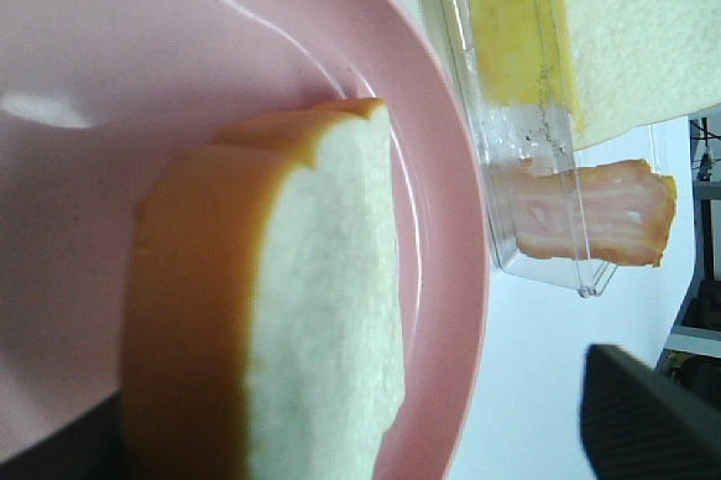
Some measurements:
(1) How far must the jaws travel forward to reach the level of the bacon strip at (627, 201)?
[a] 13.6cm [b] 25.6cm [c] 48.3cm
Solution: a
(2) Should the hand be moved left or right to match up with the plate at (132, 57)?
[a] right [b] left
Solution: b
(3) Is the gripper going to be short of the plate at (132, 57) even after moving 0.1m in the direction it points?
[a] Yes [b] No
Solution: b
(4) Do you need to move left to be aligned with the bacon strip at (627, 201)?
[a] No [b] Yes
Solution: a
